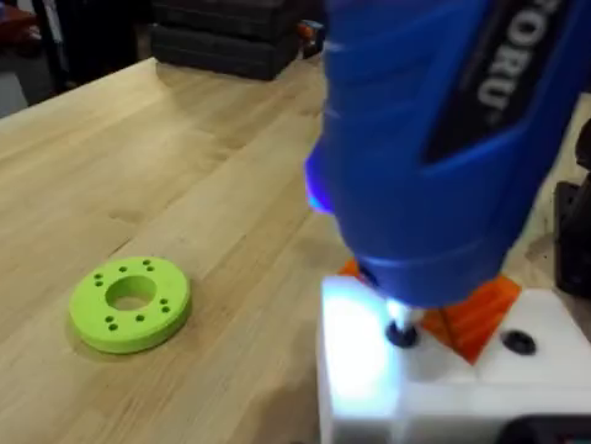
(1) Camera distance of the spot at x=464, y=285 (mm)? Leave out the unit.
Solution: 117
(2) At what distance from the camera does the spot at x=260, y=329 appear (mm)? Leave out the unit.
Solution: 356
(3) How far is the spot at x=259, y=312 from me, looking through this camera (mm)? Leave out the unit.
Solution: 370
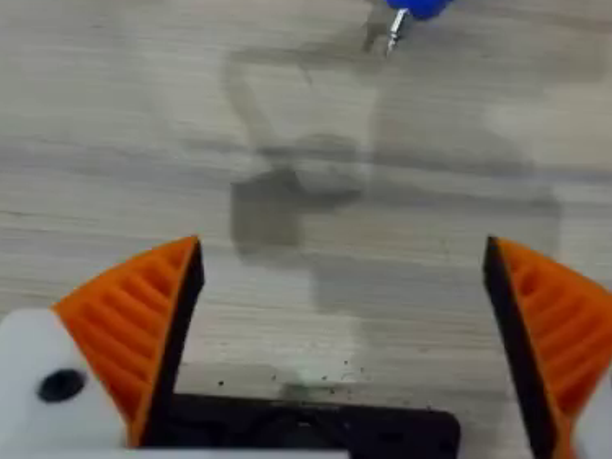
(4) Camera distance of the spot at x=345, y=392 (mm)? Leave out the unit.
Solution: 390
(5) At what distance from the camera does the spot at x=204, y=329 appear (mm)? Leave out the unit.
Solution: 377
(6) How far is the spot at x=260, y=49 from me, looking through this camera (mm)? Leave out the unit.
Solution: 332
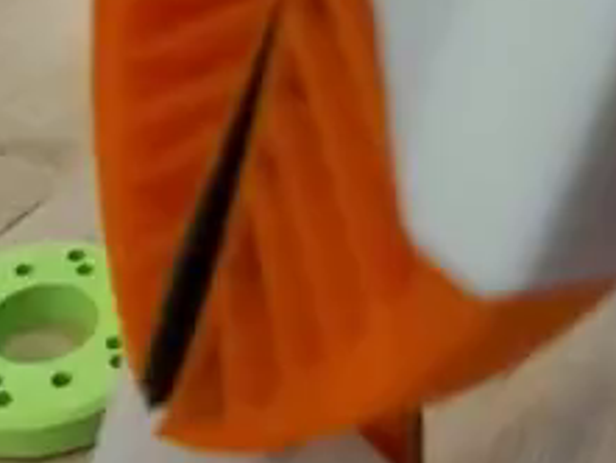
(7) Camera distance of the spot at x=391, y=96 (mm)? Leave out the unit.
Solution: 94
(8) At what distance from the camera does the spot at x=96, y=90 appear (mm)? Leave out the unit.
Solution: 152
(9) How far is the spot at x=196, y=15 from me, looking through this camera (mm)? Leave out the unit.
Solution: 139
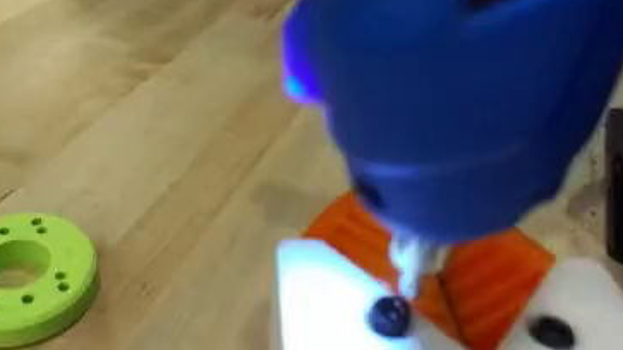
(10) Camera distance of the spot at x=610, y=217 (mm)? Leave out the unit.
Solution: 462
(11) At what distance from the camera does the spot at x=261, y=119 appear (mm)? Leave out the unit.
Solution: 520
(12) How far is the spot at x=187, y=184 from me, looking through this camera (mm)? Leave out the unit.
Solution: 442
